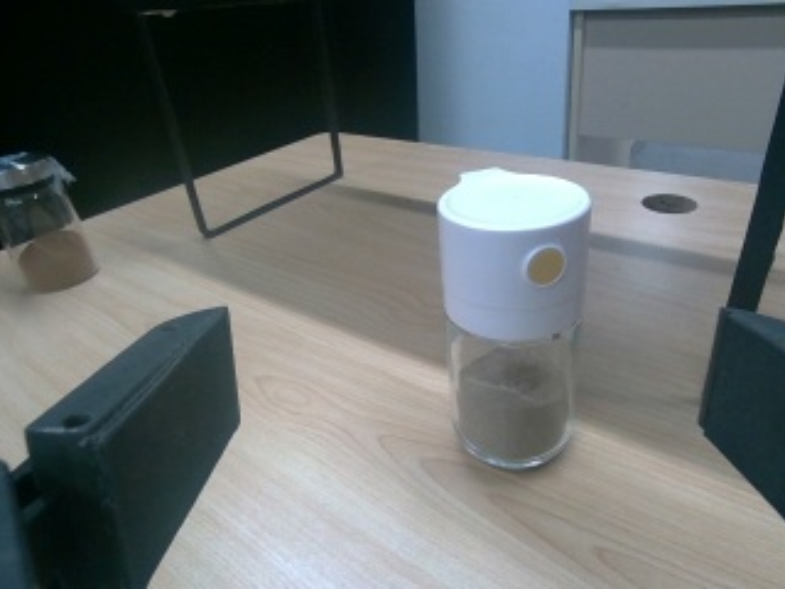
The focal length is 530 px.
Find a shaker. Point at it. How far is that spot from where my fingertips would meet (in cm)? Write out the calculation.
Where the fingertips would meet: pixel (463, 335), depth ≈ 11.2 cm
Shaker: pixel (513, 322), depth ≈ 22.3 cm
Ahead = object depth − fingertip depth = 22.3 − 11.2 = 11.1 cm
Right of the fingertips ≈ 3.0 cm
Down from the fingertips ≈ 0.3 cm
Total distance = √(ahead² + right² + down²) = √(11.1² + 3.0² + 0.3²) = 11.5 cm
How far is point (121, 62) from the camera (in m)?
1.018
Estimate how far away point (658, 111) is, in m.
1.603
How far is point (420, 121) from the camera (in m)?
2.150
